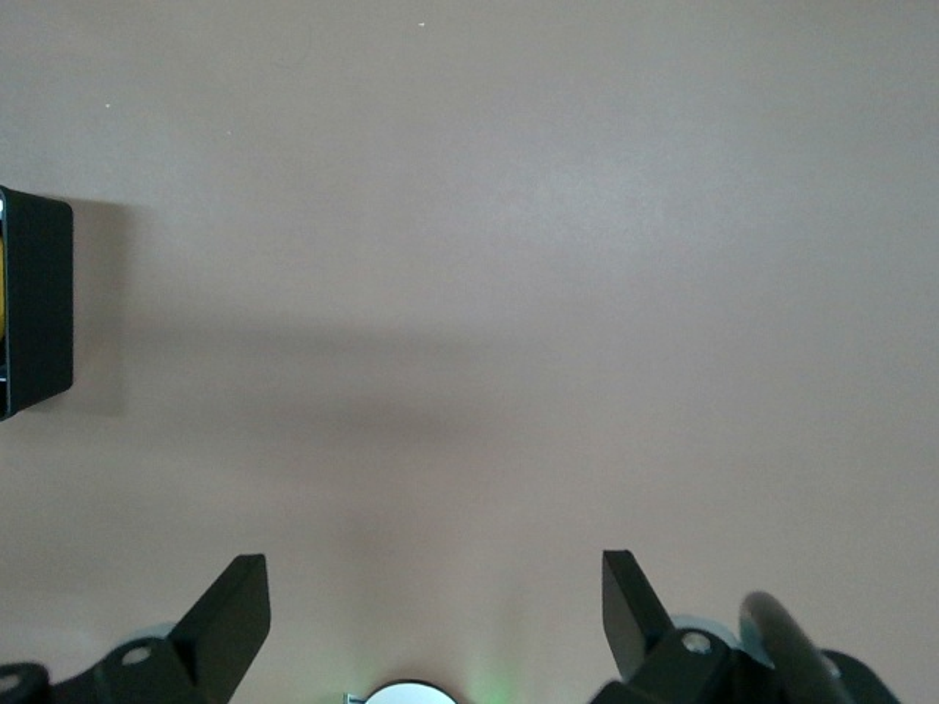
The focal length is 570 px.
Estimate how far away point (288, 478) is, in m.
0.692
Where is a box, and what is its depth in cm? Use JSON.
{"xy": [31, 301], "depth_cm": 59.0}
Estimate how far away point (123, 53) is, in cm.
61.7
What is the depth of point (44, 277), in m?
0.603
